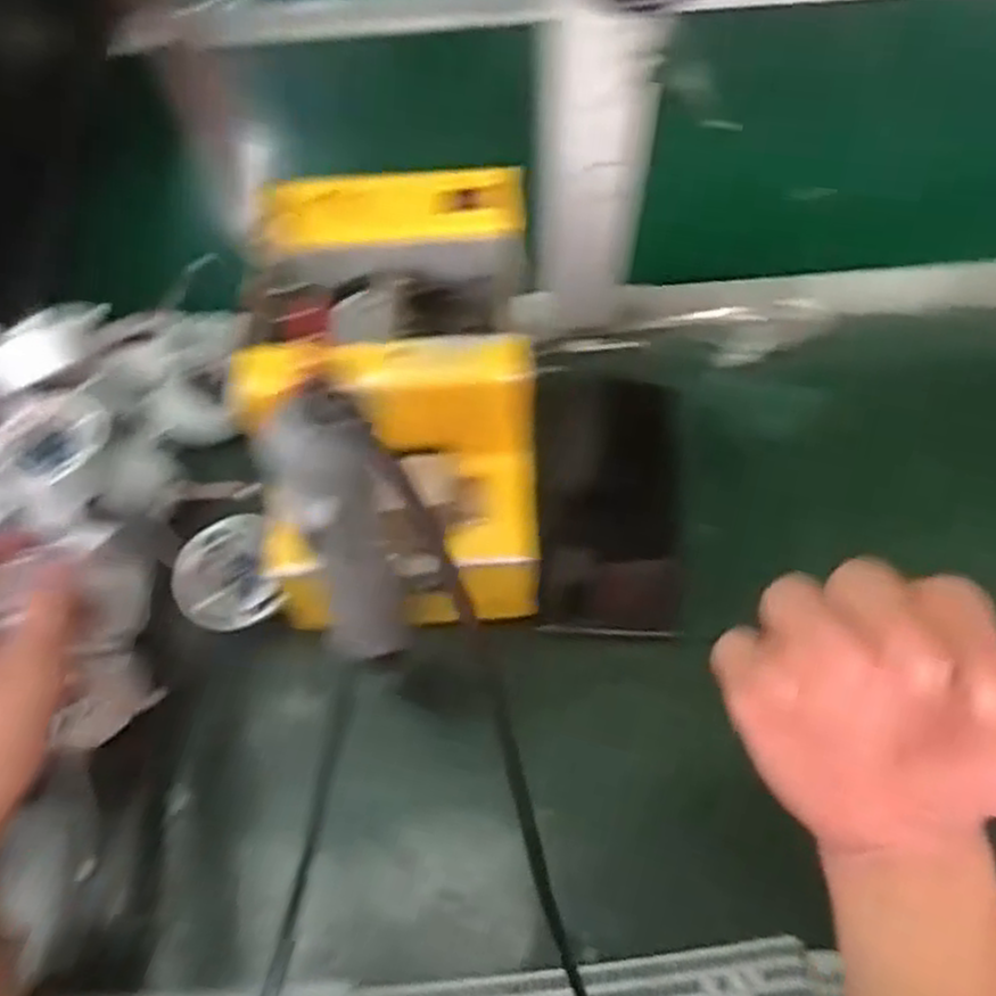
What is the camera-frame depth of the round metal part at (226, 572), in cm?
47.1
